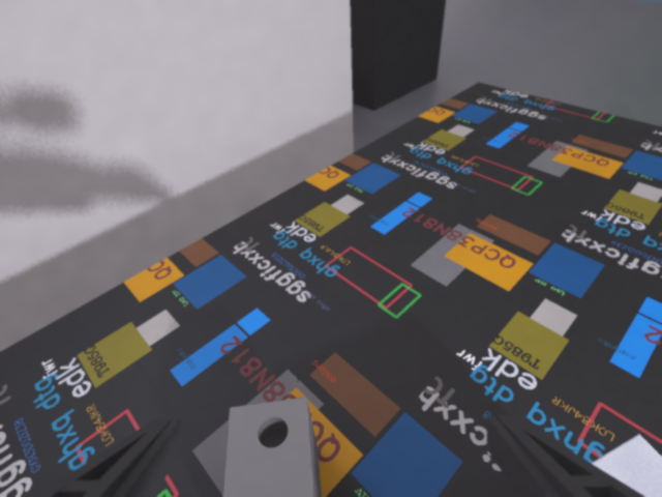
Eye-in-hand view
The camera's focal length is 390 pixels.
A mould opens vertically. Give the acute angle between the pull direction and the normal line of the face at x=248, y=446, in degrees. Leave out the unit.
0

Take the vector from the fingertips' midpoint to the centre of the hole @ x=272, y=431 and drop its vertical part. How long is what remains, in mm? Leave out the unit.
42

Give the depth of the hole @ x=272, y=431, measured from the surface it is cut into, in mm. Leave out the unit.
15

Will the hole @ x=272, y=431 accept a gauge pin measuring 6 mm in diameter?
Yes

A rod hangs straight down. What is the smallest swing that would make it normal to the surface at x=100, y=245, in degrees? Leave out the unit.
90

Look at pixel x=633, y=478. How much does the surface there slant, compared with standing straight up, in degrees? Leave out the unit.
90

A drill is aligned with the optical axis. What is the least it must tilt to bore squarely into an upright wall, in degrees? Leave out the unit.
43

